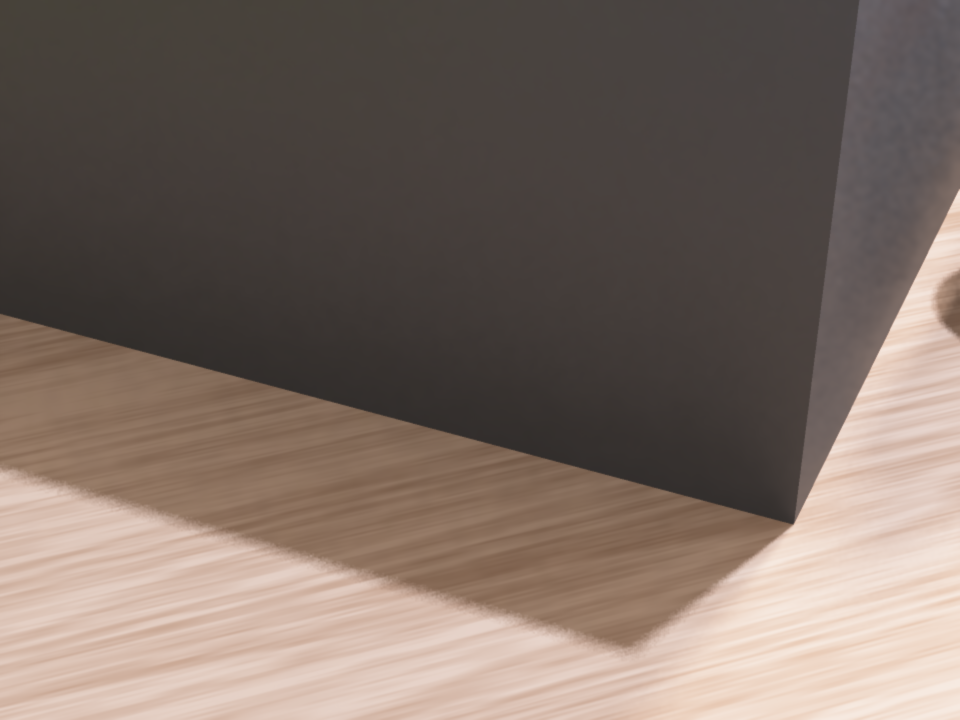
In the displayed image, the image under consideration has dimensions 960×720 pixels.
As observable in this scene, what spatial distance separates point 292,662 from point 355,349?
13.4 centimetres

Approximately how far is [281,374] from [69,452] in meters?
0.079

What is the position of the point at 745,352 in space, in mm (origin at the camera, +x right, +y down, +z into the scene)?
(83, -2, 707)

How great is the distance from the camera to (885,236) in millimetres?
771

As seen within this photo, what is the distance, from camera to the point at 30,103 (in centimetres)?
77.0

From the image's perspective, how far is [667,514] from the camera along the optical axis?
0.738 metres

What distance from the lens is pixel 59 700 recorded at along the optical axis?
2.166 ft

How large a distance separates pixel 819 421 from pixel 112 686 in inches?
9.52

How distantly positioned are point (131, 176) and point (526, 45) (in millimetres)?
163

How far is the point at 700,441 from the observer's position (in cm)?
73.2

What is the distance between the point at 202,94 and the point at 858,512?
0.255 meters

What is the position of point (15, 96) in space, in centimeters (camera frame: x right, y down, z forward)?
(-15.9, -9.0, 77.1)

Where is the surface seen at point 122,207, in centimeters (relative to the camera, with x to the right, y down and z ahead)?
(-12.3, -5.3, 77.8)

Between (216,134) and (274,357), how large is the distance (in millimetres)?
86

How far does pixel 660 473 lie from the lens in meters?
0.746

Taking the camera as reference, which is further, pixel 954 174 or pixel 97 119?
pixel 954 174

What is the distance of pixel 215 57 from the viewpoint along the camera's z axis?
28.69 inches

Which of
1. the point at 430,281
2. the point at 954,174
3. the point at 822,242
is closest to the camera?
the point at 822,242

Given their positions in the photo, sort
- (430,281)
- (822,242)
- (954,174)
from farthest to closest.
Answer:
(954,174), (430,281), (822,242)

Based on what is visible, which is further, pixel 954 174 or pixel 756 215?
pixel 954 174

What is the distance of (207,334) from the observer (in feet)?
2.604

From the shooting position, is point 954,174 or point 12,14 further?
point 954,174

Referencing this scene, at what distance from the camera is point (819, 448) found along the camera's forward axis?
747mm
